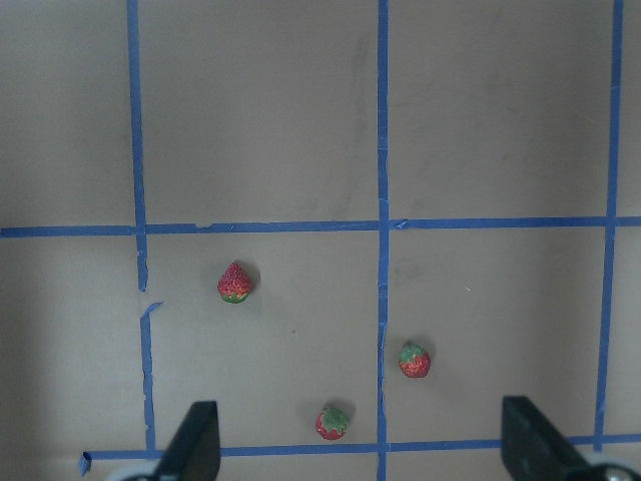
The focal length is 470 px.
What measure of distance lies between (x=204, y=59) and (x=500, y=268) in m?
0.361

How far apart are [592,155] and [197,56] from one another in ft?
1.325

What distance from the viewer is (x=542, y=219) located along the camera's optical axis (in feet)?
1.563

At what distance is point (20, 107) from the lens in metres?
0.445

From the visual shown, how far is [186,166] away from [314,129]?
0.131 m

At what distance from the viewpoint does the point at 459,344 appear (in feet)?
1.610

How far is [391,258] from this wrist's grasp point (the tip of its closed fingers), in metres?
0.324

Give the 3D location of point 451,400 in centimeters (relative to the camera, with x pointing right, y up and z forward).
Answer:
(13.8, -17.0, 49.8)

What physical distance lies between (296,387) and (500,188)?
0.963ft

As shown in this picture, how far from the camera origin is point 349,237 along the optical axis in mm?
473

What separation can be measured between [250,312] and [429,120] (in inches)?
10.36

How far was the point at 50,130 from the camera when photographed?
17.66 inches

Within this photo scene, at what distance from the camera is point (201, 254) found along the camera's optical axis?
469mm

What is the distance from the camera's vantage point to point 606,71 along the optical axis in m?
0.460

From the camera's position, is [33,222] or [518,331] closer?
[33,222]

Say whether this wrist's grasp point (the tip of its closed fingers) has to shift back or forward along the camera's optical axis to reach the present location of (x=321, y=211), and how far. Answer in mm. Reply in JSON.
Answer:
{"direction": "forward", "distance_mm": 308}

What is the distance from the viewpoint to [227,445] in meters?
0.496

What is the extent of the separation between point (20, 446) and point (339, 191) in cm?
42.8

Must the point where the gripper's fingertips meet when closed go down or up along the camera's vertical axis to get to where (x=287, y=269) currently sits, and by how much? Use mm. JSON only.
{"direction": "up", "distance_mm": 30}

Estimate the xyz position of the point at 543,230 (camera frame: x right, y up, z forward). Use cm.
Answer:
(22.8, 1.1, 47.8)

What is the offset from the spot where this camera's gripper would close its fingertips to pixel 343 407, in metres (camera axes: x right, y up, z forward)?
(0.010, -0.119, 0.336)

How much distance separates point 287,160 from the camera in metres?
0.461

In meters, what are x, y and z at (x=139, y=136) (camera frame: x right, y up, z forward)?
(-0.177, 0.102, 0.452)

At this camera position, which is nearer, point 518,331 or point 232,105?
point 232,105
